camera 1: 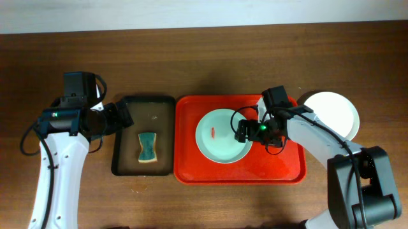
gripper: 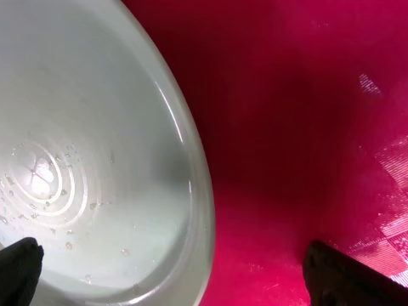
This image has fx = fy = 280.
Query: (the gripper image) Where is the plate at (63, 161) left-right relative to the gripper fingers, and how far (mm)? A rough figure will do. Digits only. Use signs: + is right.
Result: -50
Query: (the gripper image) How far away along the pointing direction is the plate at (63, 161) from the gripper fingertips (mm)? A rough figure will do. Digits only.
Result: 42
